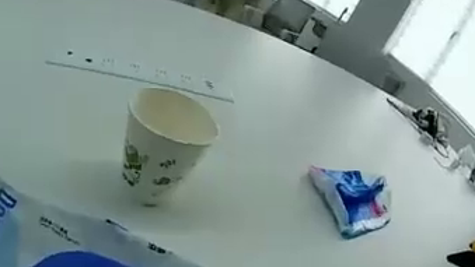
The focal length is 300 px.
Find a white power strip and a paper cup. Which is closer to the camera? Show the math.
White power strip: pixel (108, 66), depth ≈ 39.5 cm
Paper cup: pixel (156, 137), depth ≈ 19.8 cm
Compare the depths: 19.8 < 39.5
Closer: paper cup
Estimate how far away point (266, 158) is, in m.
0.38
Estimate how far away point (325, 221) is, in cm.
33.5
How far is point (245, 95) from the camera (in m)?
0.51
